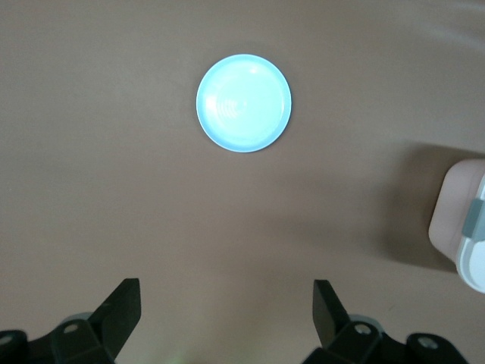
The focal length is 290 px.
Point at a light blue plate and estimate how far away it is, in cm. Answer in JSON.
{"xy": [243, 104], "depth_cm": 58.1}
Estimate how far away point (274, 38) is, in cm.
56.5
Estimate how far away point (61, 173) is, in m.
0.624
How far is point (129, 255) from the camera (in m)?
0.651
